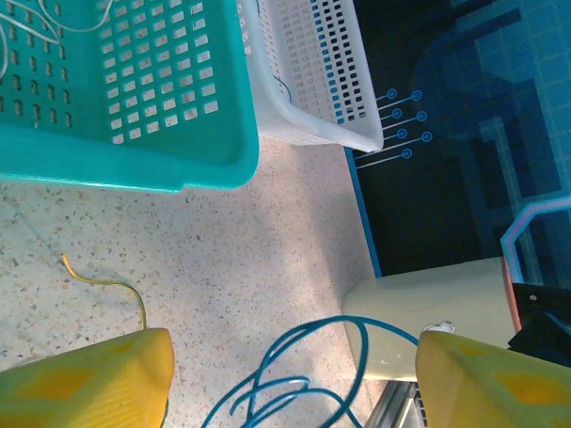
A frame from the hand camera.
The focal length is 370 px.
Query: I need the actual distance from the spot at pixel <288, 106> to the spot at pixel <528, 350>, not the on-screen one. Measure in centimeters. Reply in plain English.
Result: I get 19.6 centimetres.
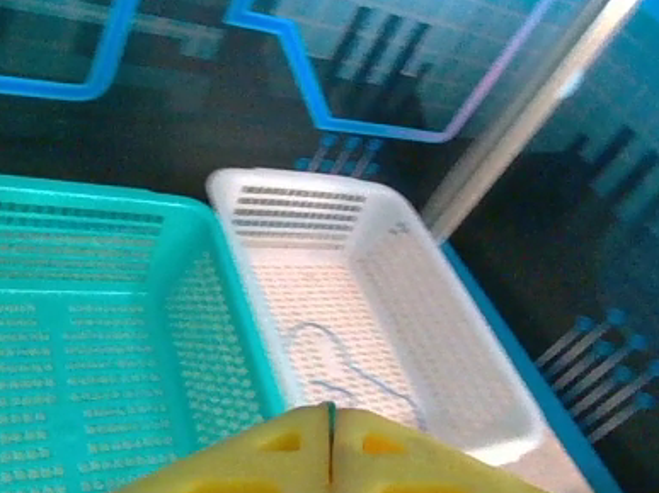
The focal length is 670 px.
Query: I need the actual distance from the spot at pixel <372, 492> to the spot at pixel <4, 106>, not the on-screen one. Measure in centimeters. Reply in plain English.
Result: I get 58.1 centimetres.
